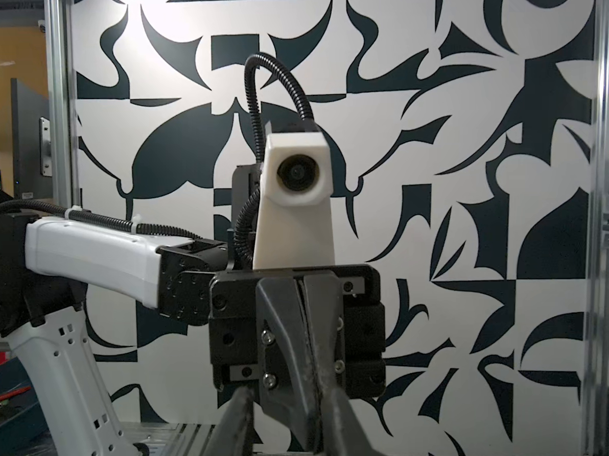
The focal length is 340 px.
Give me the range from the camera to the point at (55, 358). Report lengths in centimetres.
37.8
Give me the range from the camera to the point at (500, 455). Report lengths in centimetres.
72.7
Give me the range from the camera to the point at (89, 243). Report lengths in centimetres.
34.2
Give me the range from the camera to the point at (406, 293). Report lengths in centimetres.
69.6
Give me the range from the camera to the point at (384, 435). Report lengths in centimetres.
72.8
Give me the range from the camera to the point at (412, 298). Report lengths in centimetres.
69.7
